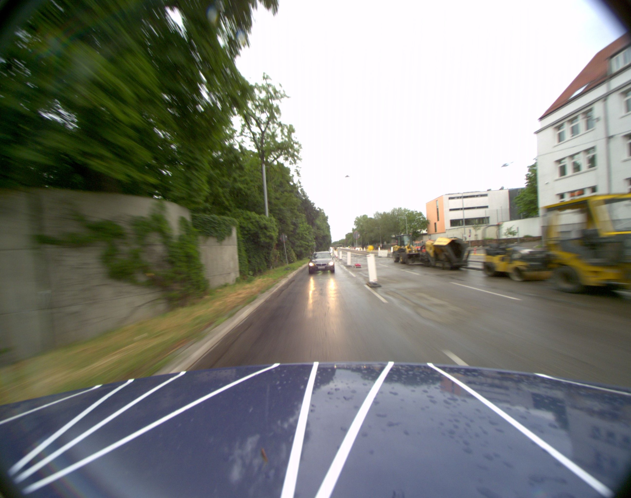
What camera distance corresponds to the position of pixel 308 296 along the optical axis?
8022 millimetres

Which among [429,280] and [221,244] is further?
[221,244]

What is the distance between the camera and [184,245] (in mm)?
8007

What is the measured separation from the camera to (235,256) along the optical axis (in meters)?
12.9

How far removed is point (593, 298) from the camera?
5993mm

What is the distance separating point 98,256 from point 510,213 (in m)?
77.2

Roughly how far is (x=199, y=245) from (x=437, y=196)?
68.6 meters

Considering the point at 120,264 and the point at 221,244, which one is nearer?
the point at 120,264

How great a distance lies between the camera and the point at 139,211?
6.73 meters

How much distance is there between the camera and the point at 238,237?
14.3 meters

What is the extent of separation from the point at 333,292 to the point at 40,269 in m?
8.05

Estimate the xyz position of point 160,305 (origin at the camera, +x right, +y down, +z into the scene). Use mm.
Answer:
(-4971, 1709, 7045)

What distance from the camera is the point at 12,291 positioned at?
5283 millimetres

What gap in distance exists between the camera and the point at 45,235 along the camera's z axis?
548 centimetres

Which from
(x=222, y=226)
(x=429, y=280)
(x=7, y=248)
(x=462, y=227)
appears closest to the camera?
(x=7, y=248)

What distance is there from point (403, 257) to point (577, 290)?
13.0 meters

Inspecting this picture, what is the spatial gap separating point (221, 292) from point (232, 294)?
230 centimetres

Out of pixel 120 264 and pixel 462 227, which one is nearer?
pixel 120 264

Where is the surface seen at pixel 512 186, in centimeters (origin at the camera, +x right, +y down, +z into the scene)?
(5072, -1683, 5753)

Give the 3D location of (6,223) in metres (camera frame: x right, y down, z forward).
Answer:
(-7.34, -0.65, 5.24)

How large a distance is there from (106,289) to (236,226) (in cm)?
742

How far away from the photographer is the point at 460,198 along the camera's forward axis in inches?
2322

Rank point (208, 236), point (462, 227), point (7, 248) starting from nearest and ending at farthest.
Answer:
point (7, 248) < point (208, 236) < point (462, 227)
